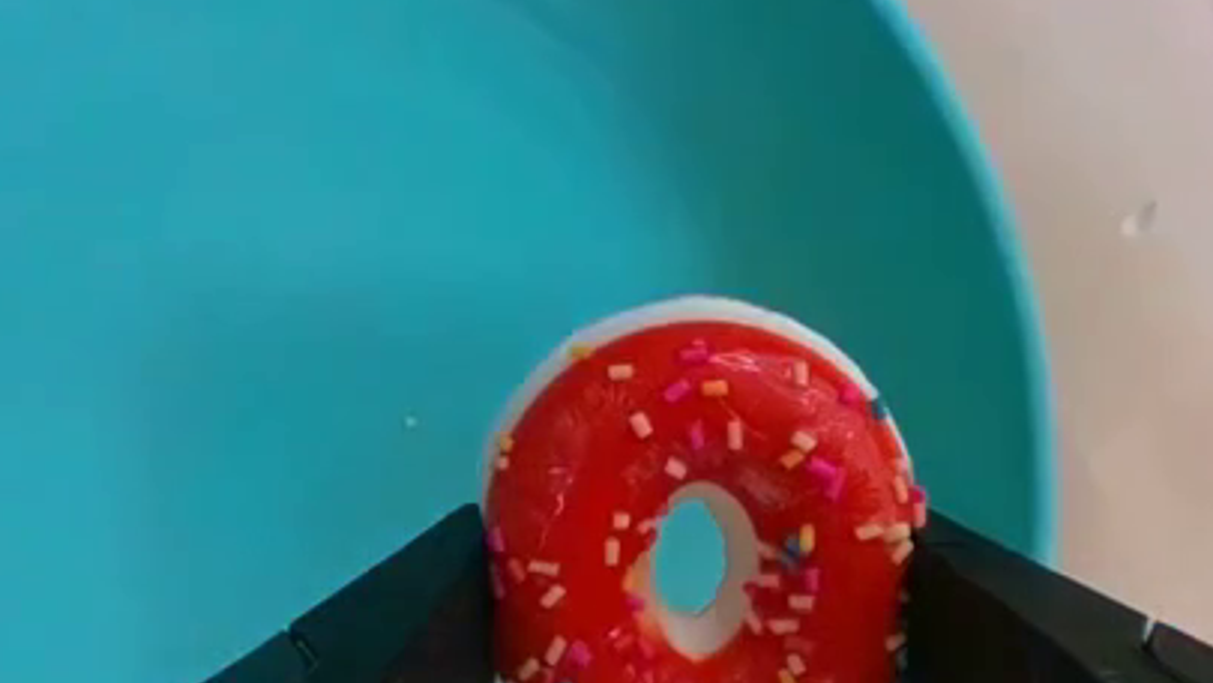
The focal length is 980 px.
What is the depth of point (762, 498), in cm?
9.2
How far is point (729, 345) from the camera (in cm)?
8.9
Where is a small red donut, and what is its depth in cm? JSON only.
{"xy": [696, 405], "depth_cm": 8.9}
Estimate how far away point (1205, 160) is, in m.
0.13
